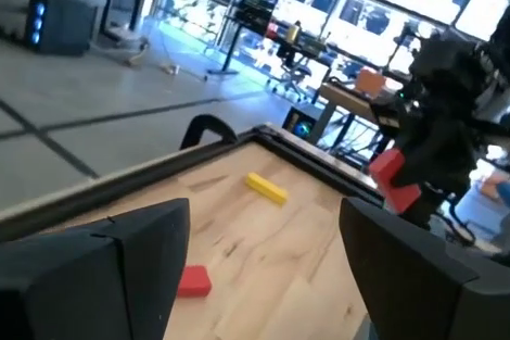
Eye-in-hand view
[request] From the wrist cam's point of view, where is the red block at pixel (194, 284) relative to the gripper's aim, horizontally and vertically? Measure in m. Digits only. Positive means right and down.
[reply] (-0.050, 0.188)
[request] In gripper-forward terms, how far away is the red block at pixel (194, 284) from the tips? Measure in m. Digits only.
[reply] 0.190
